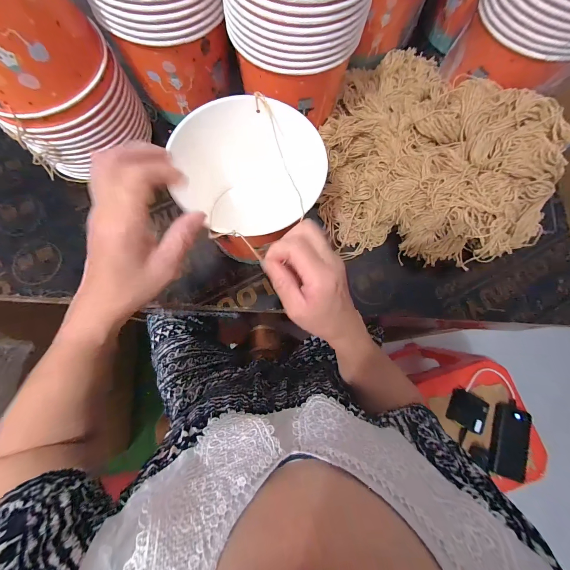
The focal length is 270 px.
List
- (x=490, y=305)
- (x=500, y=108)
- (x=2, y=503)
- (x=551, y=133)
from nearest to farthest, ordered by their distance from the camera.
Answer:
(x=2, y=503) → (x=551, y=133) → (x=500, y=108) → (x=490, y=305)

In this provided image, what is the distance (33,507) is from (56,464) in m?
0.101

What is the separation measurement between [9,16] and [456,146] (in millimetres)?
490

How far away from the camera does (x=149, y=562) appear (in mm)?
158

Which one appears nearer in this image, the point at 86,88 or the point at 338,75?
the point at 86,88

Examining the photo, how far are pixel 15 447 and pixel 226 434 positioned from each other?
0.652 ft

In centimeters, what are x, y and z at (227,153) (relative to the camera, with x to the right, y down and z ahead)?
(-7.9, -18.0, 36.8)

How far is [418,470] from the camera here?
9.15 inches

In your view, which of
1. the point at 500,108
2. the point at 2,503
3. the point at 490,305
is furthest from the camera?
the point at 490,305

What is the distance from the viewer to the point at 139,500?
0.653 feet

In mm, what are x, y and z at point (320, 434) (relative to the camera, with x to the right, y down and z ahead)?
(34, 143, 255)

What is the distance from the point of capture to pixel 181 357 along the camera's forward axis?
0.598 meters

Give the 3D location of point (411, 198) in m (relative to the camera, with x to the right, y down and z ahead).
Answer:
(0.176, -0.120, 0.371)

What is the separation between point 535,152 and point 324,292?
0.311 meters

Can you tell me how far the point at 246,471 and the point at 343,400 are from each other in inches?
5.84

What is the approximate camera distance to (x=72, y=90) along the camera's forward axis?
304 millimetres

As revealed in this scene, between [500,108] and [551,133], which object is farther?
[500,108]

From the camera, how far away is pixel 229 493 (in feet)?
0.650

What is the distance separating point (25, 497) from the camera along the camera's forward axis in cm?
20.6

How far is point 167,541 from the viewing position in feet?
0.549

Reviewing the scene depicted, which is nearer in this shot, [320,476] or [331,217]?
[320,476]

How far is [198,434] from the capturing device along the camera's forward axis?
0.258 m

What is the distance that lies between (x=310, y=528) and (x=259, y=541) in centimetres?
3.5
